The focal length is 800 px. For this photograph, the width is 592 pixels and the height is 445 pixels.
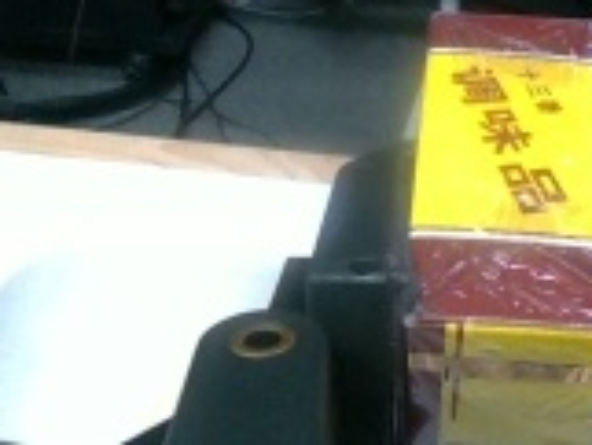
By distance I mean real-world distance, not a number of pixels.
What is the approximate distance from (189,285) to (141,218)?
158 mm

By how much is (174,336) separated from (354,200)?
16.3cm

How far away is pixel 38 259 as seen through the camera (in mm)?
223

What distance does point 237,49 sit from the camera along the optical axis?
185.0cm

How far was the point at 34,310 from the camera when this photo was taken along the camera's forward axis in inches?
8.76

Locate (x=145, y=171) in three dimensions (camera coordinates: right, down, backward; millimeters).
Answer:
(-72, -26, -408)

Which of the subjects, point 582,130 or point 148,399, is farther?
point 148,399

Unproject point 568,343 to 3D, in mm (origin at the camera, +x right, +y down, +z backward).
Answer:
(22, 10, -62)

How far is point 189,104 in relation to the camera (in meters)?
1.68

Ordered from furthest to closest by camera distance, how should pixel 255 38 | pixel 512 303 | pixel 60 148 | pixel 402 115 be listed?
pixel 255 38 → pixel 402 115 → pixel 60 148 → pixel 512 303

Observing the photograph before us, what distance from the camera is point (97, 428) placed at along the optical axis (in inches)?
9.31

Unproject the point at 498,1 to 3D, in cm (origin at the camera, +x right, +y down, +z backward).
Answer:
(51.0, -55.7, -194.0)

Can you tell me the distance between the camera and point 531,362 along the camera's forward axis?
6.3cm

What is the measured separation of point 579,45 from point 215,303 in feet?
0.52

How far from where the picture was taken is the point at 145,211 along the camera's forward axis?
0.38m

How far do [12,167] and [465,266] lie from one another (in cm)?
38.5

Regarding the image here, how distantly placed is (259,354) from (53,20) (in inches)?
63.99

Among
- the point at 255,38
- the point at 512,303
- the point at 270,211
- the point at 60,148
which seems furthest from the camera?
the point at 255,38

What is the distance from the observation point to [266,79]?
5.707 feet

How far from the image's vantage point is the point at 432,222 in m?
0.07

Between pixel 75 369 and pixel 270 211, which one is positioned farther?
pixel 270 211

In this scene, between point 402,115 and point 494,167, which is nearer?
point 494,167
